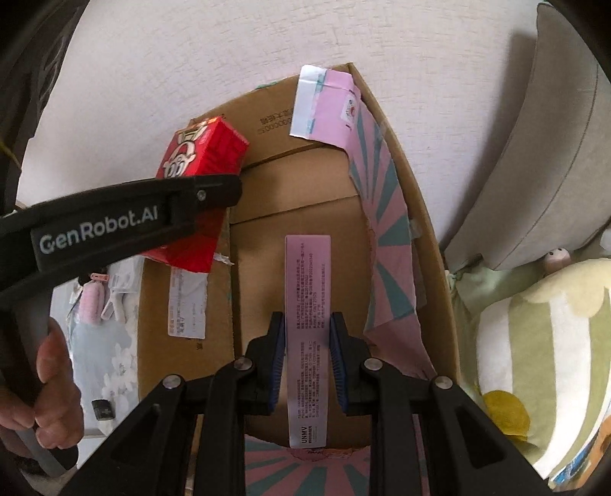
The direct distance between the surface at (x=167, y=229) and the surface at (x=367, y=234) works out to 151 mm.
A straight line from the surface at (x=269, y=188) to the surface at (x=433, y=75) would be 268 mm long.
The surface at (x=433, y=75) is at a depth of 206 mm.
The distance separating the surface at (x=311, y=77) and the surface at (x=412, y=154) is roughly 237 mm.
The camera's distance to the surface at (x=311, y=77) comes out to 176 mm.
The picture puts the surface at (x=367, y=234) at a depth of 190 mm.
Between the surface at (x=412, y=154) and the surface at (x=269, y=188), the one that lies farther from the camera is the surface at (x=412, y=154).
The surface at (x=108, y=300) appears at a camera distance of 294 mm.
